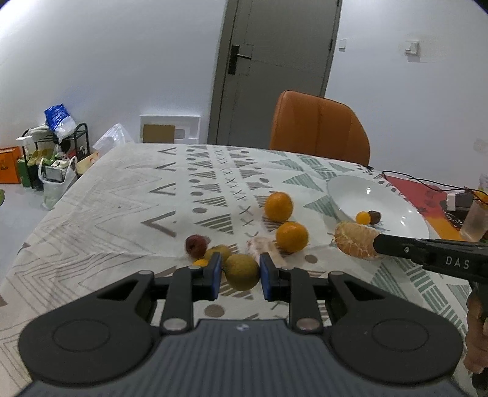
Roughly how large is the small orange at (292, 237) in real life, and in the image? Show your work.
Actual size ~ 3.8 cm
Edges: (276, 237), (308, 237)
Size in the image = 308 - 276 = 32 px
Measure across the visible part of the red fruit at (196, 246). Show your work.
Actual size ~ 2.3 cm
Edges: (185, 246), (207, 246)
Size in the image = 207 - 185 = 22 px
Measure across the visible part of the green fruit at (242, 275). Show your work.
Actual size ~ 2.3 cm
Edges: (242, 253), (242, 290)
Size in the image = 290 - 253 = 37 px
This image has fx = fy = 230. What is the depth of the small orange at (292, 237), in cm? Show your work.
Distance = focal length * actual size / size in the image = 230 * 3.8 / 32 = 27.3 cm
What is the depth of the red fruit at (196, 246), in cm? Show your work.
Distance = focal length * actual size / size in the image = 230 * 2.3 / 22 = 24.0 cm
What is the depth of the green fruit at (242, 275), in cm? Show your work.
Distance = focal length * actual size / size in the image = 230 * 2.3 / 37 = 14.3 cm
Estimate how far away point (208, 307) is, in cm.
18.6
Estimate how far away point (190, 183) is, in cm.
36.1
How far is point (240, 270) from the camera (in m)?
0.130
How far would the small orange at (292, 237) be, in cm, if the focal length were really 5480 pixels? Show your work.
Distance = focal length * actual size / size in the image = 5480 * 3.8 / 32 = 650.8 cm
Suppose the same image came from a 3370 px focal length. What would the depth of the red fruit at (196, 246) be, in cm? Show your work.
Distance = focal length * actual size / size in the image = 3370 * 2.3 / 22 = 352.3 cm
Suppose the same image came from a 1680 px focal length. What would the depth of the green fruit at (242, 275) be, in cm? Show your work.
Distance = focal length * actual size / size in the image = 1680 * 2.3 / 37 = 104.4 cm
